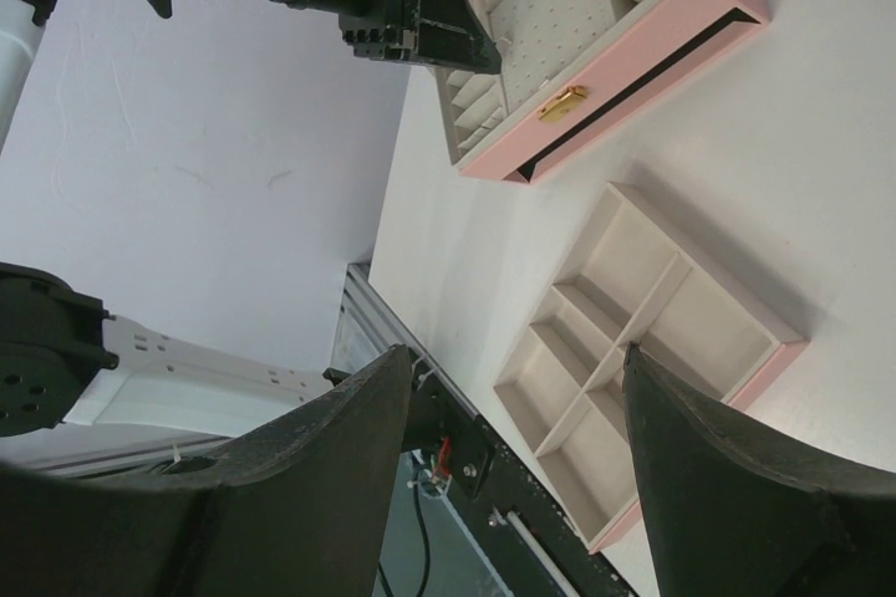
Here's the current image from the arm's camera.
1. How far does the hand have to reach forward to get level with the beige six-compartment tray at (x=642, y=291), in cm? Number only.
16.5
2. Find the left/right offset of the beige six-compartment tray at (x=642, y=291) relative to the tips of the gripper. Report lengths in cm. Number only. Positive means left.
-8.9
